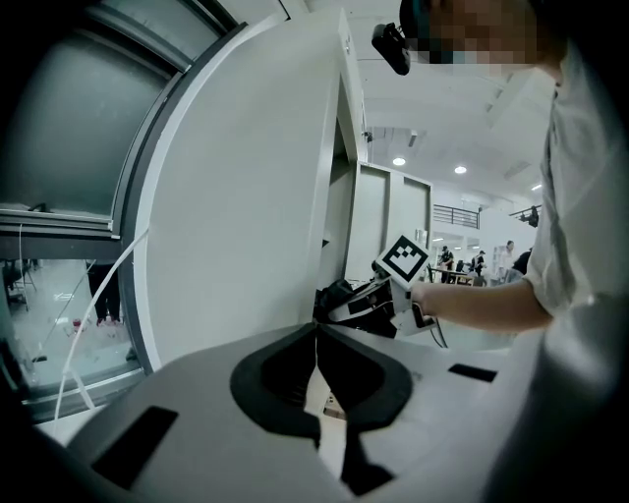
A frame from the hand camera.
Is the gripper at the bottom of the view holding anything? No, its black fingers don't appear to be holding anything.
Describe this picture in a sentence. A wide-angle view from a gripper shows a pale cabinet beside a window, with a person in a light shirt holding a device with a black-and-white marker, and other people in a bright room behind.
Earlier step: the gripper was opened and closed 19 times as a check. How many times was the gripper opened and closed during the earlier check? It was opened and closed 19 times.
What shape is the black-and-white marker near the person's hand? Square, tilted like a diamond
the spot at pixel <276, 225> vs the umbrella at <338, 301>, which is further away umbrella at <338, 301>
